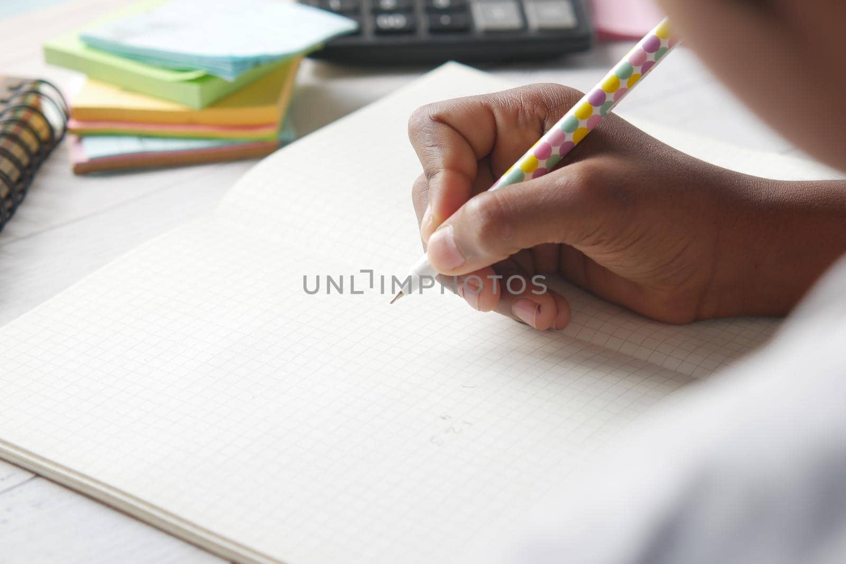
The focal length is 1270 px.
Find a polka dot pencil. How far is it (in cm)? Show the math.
Position in the image: (571, 128)
Opposite edges: (391, 302), (672, 31)
Size in the image = sqrt((672 - 391)^2 + (302 - 31)^2) = 390 px
Actual size ≈ 12.0 cm
Depth = focal length * actual size / size in the image = 1270 * 12.0 / 390 = 39.1 cm
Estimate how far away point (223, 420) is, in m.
0.361
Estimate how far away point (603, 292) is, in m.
0.414
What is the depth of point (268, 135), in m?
0.514
